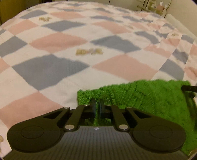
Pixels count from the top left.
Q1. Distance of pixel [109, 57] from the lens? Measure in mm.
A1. About 265 millimetres from the camera.

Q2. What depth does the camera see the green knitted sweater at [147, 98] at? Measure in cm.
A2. The green knitted sweater at [147, 98] sits about 15.6 centimetres away.

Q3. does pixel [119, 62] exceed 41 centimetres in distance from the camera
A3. no

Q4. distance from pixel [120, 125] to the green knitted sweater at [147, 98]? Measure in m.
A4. My estimate is 0.124 metres.

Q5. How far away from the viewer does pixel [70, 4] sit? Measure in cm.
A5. 61.6 centimetres or so.

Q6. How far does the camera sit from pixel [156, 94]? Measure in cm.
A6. Its depth is about 16.1 centimetres.

